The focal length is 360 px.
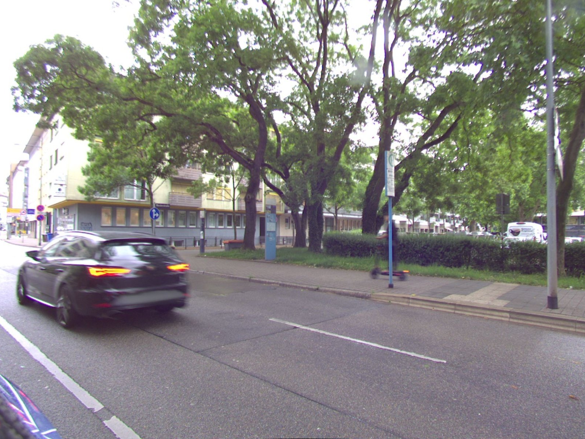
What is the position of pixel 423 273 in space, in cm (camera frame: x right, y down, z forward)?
(404, 161, 1104)

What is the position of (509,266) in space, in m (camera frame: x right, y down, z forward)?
(7.58, 1.60, 12.44)

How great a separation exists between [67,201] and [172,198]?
30.2 feet

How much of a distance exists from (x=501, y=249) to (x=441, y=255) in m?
2.07

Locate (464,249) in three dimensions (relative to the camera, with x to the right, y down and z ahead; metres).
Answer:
(6.43, 1.08, 13.32)

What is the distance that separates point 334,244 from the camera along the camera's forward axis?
56.6ft

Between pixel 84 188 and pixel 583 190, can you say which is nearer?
pixel 84 188

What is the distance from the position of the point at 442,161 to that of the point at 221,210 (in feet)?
94.5

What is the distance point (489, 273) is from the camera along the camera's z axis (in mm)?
11365

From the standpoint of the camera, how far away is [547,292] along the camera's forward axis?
321 inches

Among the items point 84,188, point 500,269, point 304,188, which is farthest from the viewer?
point 84,188

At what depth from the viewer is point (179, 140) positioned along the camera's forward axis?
2444 centimetres

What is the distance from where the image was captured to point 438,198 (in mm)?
21599

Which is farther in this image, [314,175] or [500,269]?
[314,175]

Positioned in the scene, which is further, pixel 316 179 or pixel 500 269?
pixel 316 179

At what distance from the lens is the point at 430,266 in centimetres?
1279

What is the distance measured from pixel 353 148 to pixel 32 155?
211ft

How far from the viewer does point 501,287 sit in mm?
8798

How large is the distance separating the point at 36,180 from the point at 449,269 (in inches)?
2529

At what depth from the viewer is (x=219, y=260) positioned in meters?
18.2

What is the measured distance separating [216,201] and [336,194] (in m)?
21.8

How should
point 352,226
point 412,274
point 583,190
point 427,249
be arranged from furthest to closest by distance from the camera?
point 352,226
point 583,190
point 427,249
point 412,274

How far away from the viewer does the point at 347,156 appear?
23.8 meters
